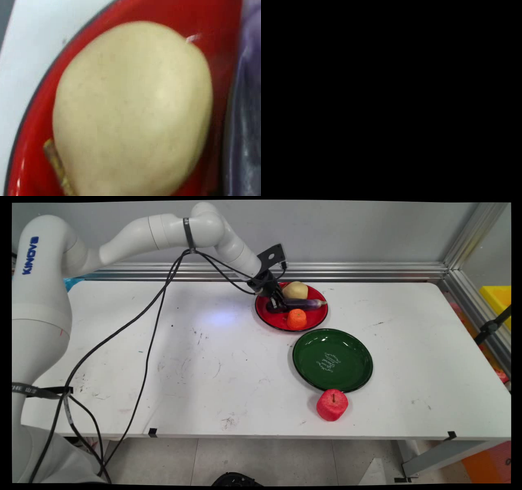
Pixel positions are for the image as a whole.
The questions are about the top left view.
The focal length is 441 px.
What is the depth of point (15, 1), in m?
0.289
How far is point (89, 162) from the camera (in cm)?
18.7
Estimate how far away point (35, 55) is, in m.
0.273
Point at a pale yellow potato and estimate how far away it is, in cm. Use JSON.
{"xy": [134, 118], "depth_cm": 18.3}
